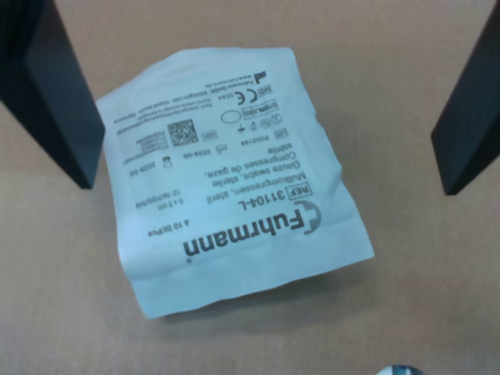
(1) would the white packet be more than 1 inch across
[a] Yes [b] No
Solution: [a] Yes
